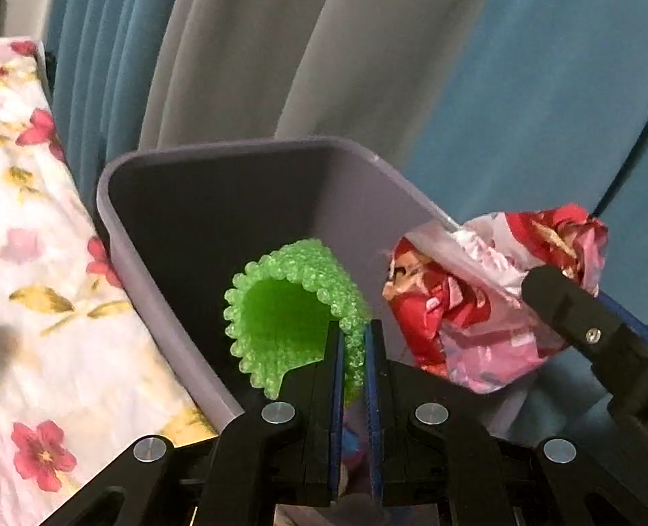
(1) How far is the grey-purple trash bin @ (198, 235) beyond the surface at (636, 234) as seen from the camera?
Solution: About 0.077 m
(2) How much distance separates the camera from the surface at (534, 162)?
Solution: About 0.254 m
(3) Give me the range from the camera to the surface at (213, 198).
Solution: About 0.269 m
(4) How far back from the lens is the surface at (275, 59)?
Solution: About 0.337 m
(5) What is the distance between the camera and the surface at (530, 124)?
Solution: About 0.249 m
